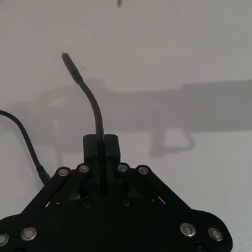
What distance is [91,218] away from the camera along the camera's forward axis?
0.343 ft

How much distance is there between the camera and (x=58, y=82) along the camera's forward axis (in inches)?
12.44

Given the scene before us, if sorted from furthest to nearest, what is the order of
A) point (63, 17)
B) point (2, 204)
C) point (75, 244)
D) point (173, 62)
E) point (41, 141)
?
point (63, 17), point (173, 62), point (41, 141), point (2, 204), point (75, 244)

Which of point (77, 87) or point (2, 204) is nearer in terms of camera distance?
point (2, 204)

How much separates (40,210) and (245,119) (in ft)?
0.737

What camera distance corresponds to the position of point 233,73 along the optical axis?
30.9 centimetres

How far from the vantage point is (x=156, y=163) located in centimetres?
24.6

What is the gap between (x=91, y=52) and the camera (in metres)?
0.349

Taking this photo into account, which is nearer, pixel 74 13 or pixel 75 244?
pixel 75 244

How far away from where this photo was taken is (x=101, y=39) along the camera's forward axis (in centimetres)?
36.6

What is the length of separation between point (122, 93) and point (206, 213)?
0.204 metres

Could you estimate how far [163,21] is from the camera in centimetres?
38.2

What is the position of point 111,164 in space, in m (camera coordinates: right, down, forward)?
(-0.008, 0.021, 0.152)

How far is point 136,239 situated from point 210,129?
0.189 meters

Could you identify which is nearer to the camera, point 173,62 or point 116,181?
point 116,181

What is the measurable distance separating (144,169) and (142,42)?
0.246 metres

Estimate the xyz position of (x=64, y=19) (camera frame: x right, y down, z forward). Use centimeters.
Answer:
(-9.6, -16.5, 40.8)

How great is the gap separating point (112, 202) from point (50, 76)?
0.805 ft

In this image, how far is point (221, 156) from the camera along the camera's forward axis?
25.0 centimetres

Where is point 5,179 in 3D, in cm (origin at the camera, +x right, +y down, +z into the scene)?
(-10.9, 4.9, 23.9)

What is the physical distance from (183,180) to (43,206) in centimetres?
14.4

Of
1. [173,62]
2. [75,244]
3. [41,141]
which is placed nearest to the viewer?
[75,244]

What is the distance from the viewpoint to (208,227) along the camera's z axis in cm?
10.6
